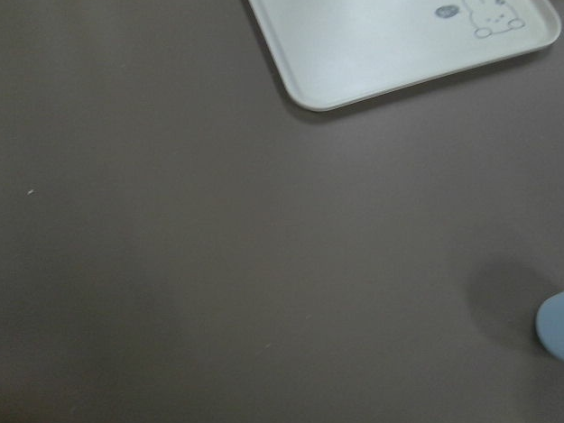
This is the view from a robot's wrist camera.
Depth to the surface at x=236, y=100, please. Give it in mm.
419 millimeters
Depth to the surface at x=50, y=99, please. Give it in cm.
41.7 centimeters
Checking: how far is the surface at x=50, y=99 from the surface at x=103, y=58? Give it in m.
0.067 meters
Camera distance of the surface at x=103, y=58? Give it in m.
0.432 meters
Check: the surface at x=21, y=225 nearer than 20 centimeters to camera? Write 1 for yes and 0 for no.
0
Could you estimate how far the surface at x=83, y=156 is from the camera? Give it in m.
0.399 meters
